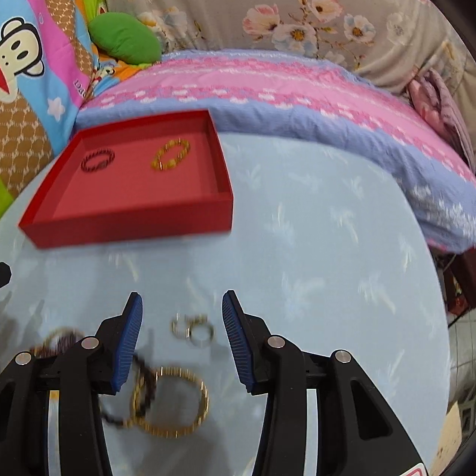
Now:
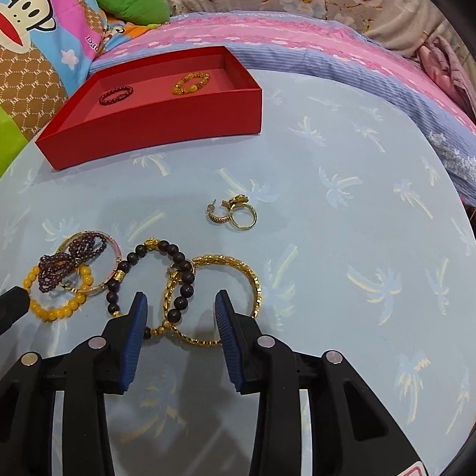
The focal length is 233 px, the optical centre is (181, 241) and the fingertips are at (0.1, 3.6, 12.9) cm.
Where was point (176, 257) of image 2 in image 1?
[142, 367]
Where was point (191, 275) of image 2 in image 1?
[153, 386]
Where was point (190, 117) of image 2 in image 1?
[161, 222]
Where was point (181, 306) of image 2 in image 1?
[145, 406]
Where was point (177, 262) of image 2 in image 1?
[143, 372]
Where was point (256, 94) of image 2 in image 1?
[227, 203]
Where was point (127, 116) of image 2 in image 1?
[103, 218]
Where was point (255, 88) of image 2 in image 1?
[227, 197]
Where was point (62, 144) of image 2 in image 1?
[42, 230]
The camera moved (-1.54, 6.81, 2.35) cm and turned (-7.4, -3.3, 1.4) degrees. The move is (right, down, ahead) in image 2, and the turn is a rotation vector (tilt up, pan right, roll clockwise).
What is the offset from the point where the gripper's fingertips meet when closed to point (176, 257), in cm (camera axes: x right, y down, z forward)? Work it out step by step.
Same point in image 1: (142, 367)
Lens distortion: too large to triangulate
Depth ≈ 14.6 cm
Right of the camera = (x − centre x) × depth / focal length = (176 − 181) × 14.6 / 233 = -0.3 cm
Down from the camera = (y − centre y) × depth / focal length = (257 − 241) × 14.6 / 233 = 1.0 cm
Offset = (right, down, depth) − fingertips = (-0.3, 1.0, 14.6) − (0.1, 3.6, 12.9) = (-0.4, -2.6, 1.7) cm
Between the fingers? no
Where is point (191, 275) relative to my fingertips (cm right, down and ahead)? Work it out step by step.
Same point in image 1: (153, 386)
Lens distortion: too large to triangulate
Depth ≈ 14.0 cm
Right of the camera = (x − centre x) × depth / focal length = (191 − 181) × 14.0 / 233 = 0.6 cm
Down from the camera = (y − centre y) × depth / focal length = (275 − 241) × 14.0 / 233 = 2.0 cm
Offset = (right, down, depth) − fingertips = (0.6, 2.0, 14.0) − (0.1, 3.6, 12.9) = (0.5, -1.6, 1.1) cm
Between the fingers? maybe
